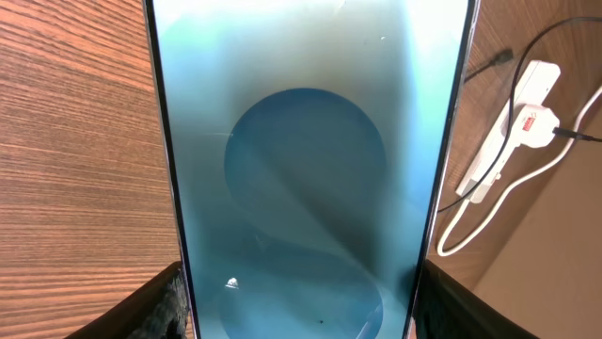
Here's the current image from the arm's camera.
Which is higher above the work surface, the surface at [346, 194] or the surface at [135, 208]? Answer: surface at [346, 194]
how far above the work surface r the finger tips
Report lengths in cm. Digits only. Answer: 13.4
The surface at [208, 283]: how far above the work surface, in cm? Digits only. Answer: 12.7
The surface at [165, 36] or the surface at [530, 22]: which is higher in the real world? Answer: surface at [165, 36]
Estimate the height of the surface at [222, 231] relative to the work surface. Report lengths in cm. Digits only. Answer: 12.6
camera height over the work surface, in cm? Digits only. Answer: 18.9
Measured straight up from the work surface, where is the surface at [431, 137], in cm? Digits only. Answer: 14.8
